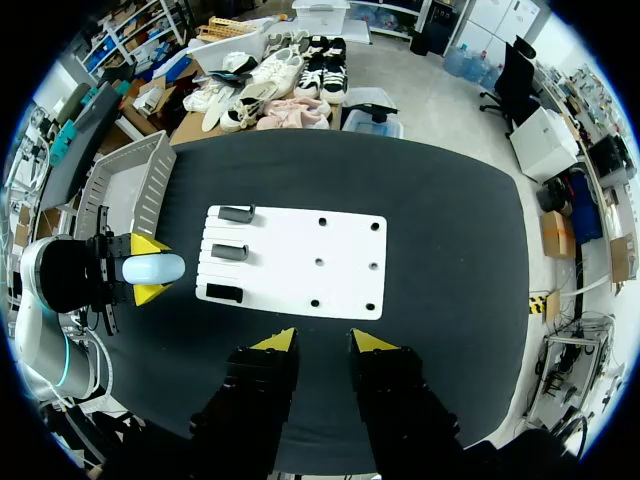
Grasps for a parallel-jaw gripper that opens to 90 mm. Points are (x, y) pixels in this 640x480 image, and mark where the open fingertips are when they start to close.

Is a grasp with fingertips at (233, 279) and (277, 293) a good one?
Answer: No

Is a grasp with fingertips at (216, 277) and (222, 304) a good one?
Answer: Yes

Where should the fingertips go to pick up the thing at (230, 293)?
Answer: [[226, 305], [229, 278]]

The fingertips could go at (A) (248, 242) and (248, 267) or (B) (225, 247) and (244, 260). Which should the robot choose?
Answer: A

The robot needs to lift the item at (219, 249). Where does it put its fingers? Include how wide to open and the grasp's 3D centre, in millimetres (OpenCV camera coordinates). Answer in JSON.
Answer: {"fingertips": [[233, 267], [236, 240]], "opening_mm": 41, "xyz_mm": [-138, 4, 304]}

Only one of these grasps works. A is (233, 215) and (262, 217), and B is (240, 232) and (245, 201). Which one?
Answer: B

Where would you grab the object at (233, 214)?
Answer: [[238, 229], [242, 204]]

